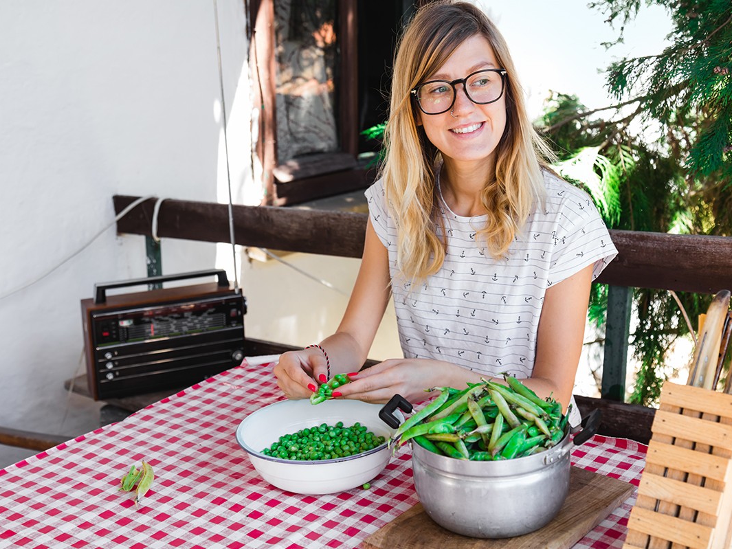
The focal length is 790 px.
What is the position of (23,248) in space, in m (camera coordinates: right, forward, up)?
(-1.10, 2.56, 0.08)

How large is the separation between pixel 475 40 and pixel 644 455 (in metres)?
0.86

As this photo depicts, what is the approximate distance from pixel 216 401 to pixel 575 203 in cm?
87

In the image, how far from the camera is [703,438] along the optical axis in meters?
0.90

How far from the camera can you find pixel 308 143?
3.82 metres

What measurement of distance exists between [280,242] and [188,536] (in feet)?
5.01

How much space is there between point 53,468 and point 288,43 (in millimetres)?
2641

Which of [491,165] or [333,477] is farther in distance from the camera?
[491,165]

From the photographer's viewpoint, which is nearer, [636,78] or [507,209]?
[507,209]

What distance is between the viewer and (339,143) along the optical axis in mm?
4016

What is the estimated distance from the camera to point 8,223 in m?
2.51

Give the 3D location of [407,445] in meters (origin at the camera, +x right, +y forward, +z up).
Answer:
(0.08, 1.44, -0.31)

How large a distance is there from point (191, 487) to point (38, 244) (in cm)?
159

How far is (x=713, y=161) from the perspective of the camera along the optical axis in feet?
7.51

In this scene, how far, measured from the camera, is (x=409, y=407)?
1.14 m

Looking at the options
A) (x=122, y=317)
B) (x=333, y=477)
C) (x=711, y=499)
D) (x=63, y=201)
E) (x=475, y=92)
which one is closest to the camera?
(x=711, y=499)

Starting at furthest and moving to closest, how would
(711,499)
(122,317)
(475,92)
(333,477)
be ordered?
(122,317), (475,92), (333,477), (711,499)

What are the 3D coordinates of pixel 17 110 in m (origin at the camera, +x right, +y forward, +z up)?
(-1.09, 2.49, 0.51)

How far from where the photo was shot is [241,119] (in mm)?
3407

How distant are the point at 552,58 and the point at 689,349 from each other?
3.83ft

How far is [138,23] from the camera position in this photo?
2.85 metres

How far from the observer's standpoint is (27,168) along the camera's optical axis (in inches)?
100

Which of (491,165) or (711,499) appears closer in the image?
(711,499)
